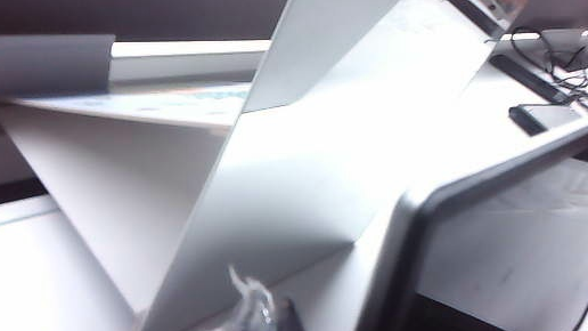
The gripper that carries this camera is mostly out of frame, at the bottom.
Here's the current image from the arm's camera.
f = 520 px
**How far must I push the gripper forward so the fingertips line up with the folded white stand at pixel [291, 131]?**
12.0 cm forward.

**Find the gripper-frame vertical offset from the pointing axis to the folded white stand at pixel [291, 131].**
3.4 cm down.

